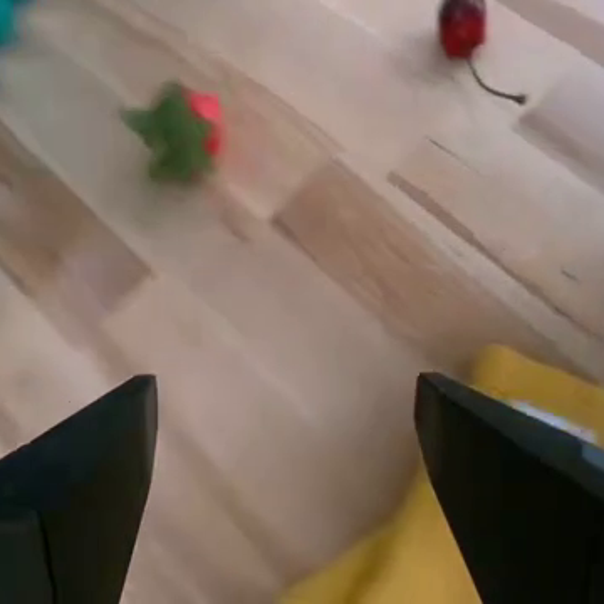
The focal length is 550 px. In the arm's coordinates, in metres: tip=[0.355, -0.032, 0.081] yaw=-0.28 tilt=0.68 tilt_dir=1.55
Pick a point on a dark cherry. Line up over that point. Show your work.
Dark cherry: at (462, 27)
Where the gripper would land: (323, 427)
Error right in the picture ≈ 0.059 m
Error up in the picture ≈ 0.148 m
Picture right, in the arm's axes = (cos(yaw), sin(yaw)) = (cos(-0.28), sin(-0.28)) = (0.961, -0.276)
Picture up, in the arm's axes = (-sin(yaw), cos(yaw)) = (0.276, 0.961)
Move = error right × picture right + error up × picture up = 0.059 × (0.961, -0.276) + 0.148 × (0.276, 0.961) = (0.098, 0.126) m
Target = tip + move = (0.355, -0.032) + (0.098, 0.126) = (0.453, 0.094) m
Length of the move = √(0.098² + 0.126²) = 0.160 m
Lined up before the move (within 0.02 m)? 0.160 ≥ 0.02, so no
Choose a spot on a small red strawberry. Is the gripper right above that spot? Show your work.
Small red strawberry: at (178, 128)
Where the gripper would land: (323, 427)
Error right in the picture ≈ -0.047 m
Error up in the picture ≈ 0.105 m
Picture right, in the arm's axes = (cos(yaw), sin(yaw)) = (cos(-0.28), sin(-0.28)) = (0.961, -0.276)
Picture up, in the arm's axes = (-sin(yaw), cos(yaw)) = (0.276, 0.961)
Move = error right × picture right + error up × picture up = -0.047 × (0.961, -0.276) + 0.105 × (0.276, 0.961) = (-0.016, 0.114) m
Target = tip + move = (0.355, -0.032) + (-0.016, 0.114) = (0.339, 0.082) m
Length of the move = √((-0.016)² + 0.114²) = 0.115 m
Lined up (within 0.02 m)? 0.115 ≥ 0.02, so no
